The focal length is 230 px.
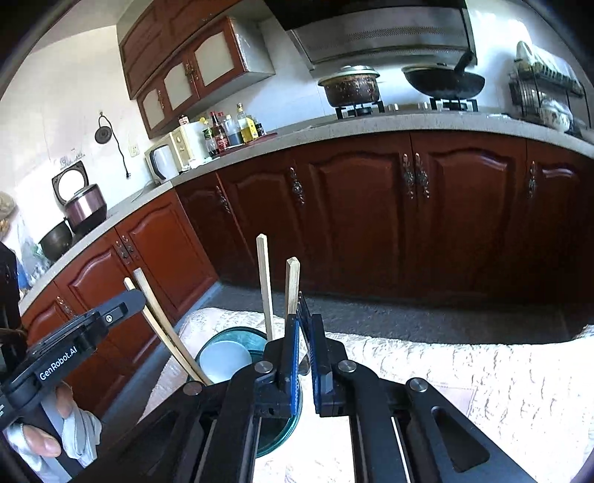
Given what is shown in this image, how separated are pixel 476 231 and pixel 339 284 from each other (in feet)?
2.096

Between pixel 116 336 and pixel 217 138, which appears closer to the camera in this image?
pixel 116 336

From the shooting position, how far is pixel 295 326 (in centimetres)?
10.8

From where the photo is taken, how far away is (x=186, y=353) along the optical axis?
0.190 meters

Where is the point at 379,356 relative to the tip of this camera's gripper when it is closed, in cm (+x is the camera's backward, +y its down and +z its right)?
(-11.2, 7.2, 9.3)

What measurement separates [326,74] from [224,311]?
1.243 metres

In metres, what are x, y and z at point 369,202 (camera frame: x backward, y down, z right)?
(-0.739, -0.211, 0.241)

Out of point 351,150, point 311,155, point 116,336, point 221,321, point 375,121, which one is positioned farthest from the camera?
point 116,336

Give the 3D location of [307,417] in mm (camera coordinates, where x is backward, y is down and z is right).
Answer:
(-245, 194, 11)

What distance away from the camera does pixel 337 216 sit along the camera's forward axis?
2.720ft

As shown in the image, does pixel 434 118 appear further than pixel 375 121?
No

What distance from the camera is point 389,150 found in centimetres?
60.1

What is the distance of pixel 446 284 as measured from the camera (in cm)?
77.7

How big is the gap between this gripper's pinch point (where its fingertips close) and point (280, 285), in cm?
112.5

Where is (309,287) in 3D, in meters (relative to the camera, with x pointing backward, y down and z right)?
(-1.146, 0.115, 0.052)

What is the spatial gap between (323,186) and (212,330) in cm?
61.7

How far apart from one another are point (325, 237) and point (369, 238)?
7.14 inches

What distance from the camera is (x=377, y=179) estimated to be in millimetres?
677

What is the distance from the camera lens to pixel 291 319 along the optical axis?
11.4 cm

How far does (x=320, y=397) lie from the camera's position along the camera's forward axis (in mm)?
69

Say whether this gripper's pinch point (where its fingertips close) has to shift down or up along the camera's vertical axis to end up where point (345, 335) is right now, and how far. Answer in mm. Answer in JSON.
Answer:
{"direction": "down", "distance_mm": 56}

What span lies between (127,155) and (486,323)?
2.412 metres

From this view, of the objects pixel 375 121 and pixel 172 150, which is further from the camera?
pixel 172 150

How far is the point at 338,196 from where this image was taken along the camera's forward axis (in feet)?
2.561

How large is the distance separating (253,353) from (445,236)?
73.8 cm

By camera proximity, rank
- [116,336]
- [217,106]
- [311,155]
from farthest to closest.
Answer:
[217,106], [116,336], [311,155]

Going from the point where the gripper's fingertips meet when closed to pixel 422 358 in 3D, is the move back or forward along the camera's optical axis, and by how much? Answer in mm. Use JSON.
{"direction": "forward", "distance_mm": 89}
